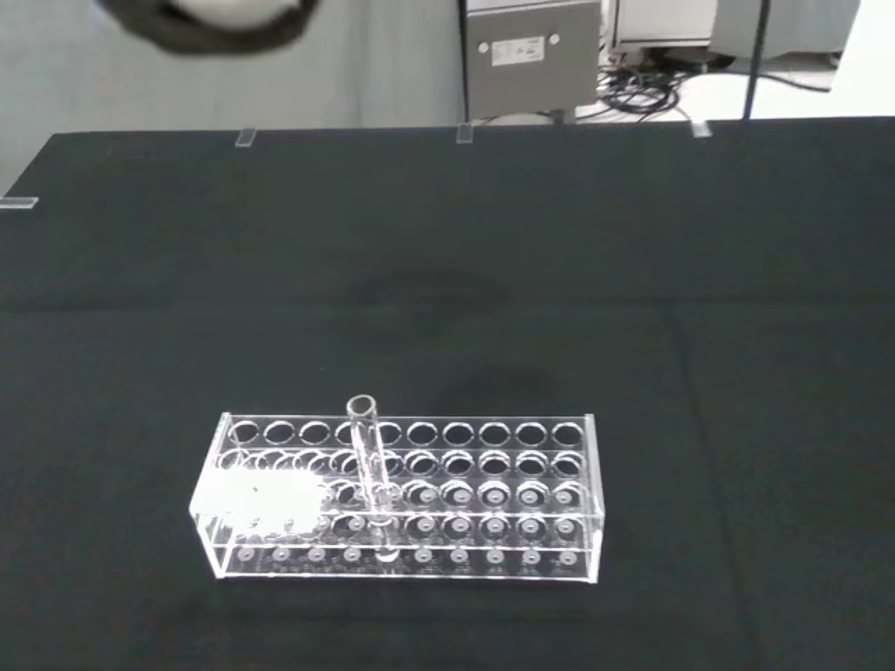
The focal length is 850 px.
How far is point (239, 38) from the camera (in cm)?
132.3
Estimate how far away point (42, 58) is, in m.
1.182
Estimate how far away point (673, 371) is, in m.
0.697
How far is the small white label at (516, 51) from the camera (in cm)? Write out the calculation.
Real size ≈ 13.4 cm
Edge pixels: (491, 54), (544, 48)
Apparent size = √((544 − 491)² + (54 − 48)²) = 53 px
Distance from the camera = focal length × real size / apparent size = 850 × 13.4 / 53 = 214.9 cm
